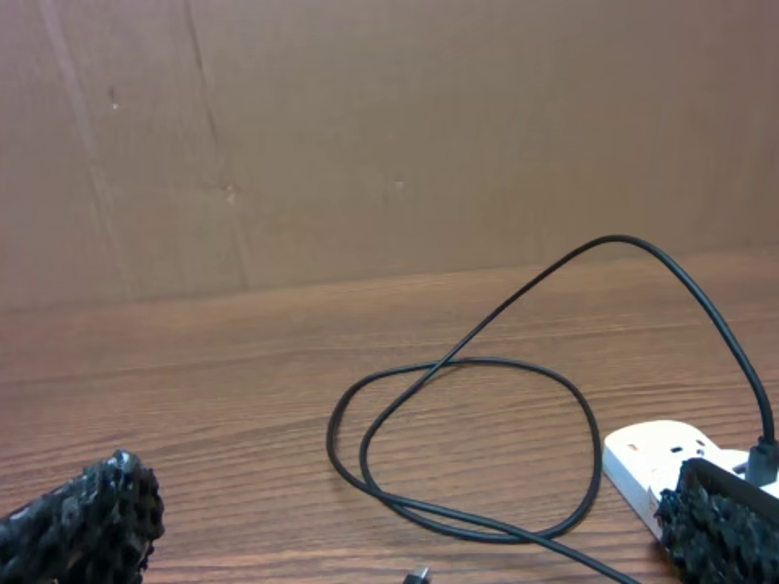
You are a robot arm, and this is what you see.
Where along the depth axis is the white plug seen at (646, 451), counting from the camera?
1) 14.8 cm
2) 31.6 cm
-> 2) 31.6 cm
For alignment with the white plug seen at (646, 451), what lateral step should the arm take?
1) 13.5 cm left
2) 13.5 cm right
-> 2) 13.5 cm right
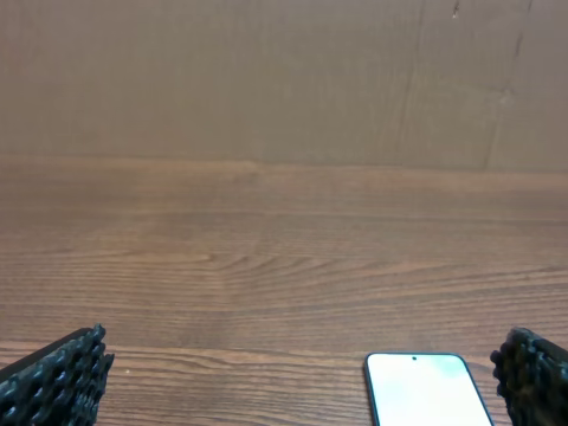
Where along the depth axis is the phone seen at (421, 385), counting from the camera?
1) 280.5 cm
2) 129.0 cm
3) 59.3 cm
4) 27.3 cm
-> 4) 27.3 cm
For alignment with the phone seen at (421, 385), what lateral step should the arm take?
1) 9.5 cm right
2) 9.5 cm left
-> 1) 9.5 cm right
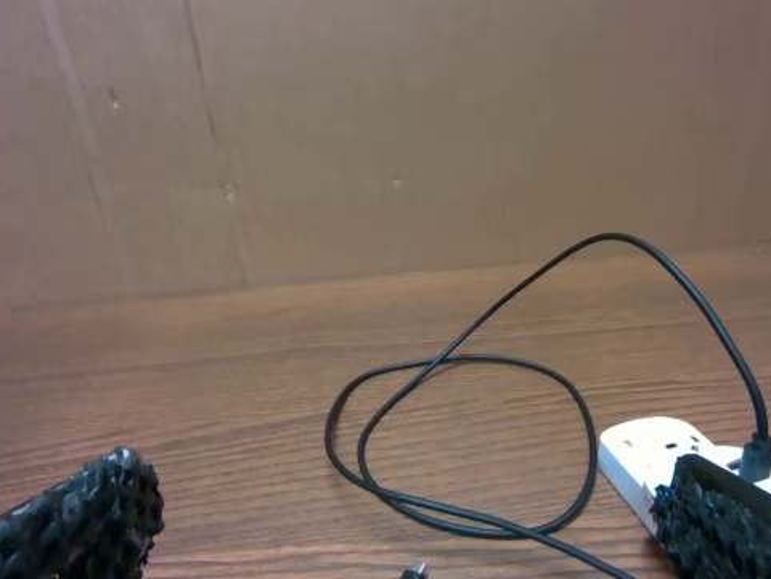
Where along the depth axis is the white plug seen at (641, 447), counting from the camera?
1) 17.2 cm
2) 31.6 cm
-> 2) 31.6 cm
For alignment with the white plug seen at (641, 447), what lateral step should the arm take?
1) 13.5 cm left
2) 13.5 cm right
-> 2) 13.5 cm right
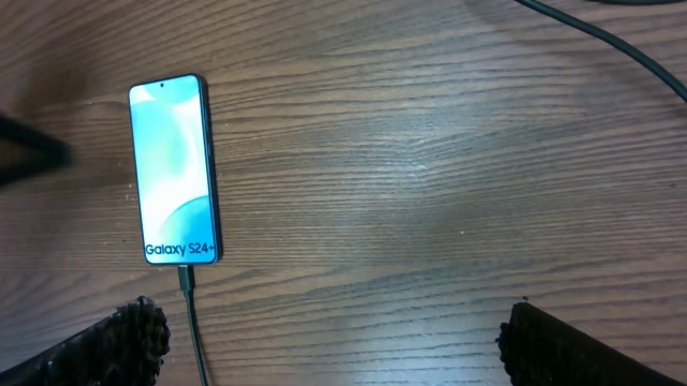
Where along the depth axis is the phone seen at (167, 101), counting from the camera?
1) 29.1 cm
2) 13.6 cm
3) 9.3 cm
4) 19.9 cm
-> 1) 29.1 cm
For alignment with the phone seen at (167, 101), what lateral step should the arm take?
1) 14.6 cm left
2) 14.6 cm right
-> 1) 14.6 cm left
